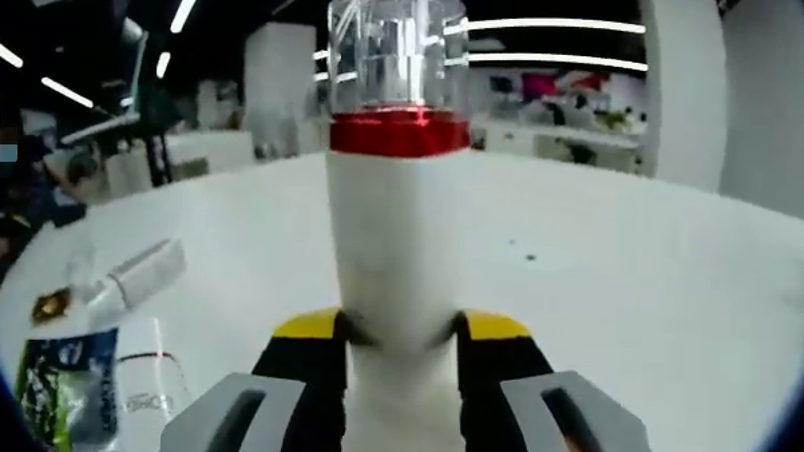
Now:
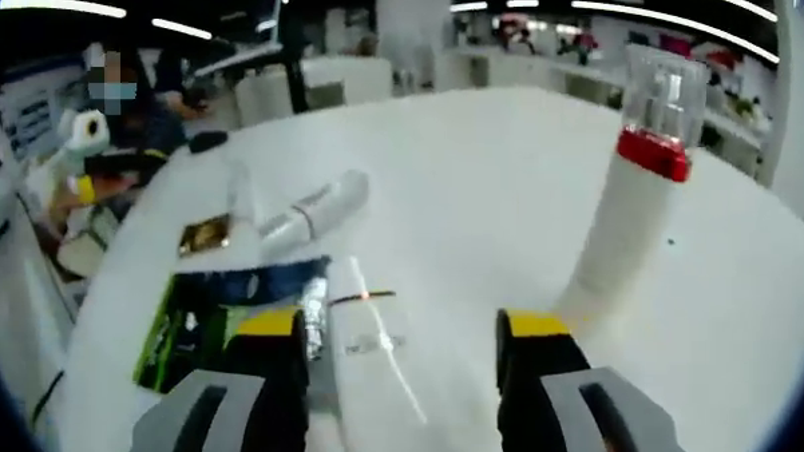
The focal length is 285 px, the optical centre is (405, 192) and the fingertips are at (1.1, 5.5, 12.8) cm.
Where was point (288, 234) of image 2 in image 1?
[104, 302]
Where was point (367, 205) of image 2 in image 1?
[186, 272]
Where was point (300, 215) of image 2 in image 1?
[113, 283]
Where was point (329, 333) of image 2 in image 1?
[118, 393]
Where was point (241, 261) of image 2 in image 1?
[74, 329]
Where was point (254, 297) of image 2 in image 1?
[78, 363]
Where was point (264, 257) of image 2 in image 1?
[90, 325]
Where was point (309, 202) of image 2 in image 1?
[123, 270]
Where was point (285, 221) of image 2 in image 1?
[102, 289]
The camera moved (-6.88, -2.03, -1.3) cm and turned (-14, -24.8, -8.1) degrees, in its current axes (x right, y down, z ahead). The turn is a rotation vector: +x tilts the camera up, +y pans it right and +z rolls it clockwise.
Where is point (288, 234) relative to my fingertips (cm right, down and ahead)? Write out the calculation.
Match in image 1: (104, 302)
Lens distortion: too large to triangulate
Depth ≈ 22.2 cm
Right of the camera ≈ -9.7 cm
Down from the camera ≈ 3.6 cm
From the fingertips = (right, down, depth) − fingertips = (-9.7, 3.6, 22.2) − (1.1, 5.5, 12.8) = (-10.8, -1.9, 9.4) cm
Is that point where the fingertips would close? no
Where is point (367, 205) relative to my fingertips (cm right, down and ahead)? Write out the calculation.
Match in image 1: (186, 272)
Lens distortion: too large to triangulate
Depth ≈ 29.3 cm
Right of the camera = (x − centre x) × depth / focal length = (367 − 405) × 29.3 / 285 = -3.9 cm
Down from the camera = (y − centre y) × depth / focal length = (205 − 192) × 29.3 / 285 = 1.3 cm
From the fingertips = (right, down, depth) − fingertips = (-3.9, 1.3, 29.3) − (1.1, 5.5, 12.8) = (-5.0, -4.2, 16.5) cm
Is that point where the fingertips would close? no
